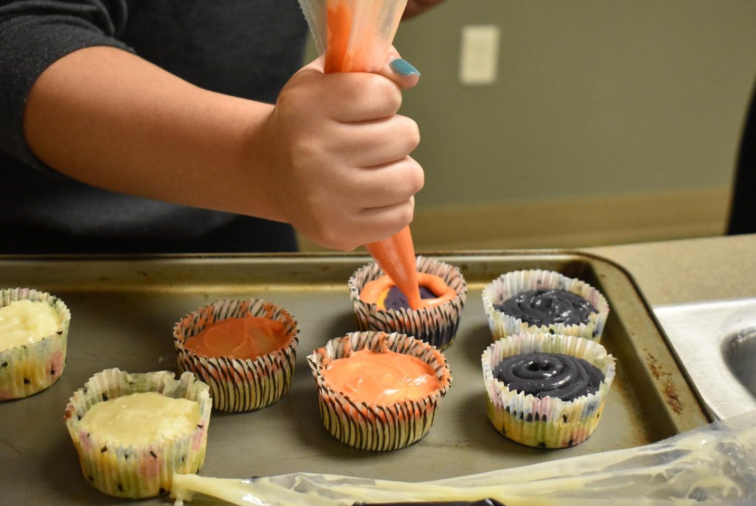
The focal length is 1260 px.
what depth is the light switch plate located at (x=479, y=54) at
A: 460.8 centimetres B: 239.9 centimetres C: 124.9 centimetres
B
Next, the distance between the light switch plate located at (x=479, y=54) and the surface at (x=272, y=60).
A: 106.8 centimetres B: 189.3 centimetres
A
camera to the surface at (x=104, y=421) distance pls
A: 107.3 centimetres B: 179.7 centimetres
A
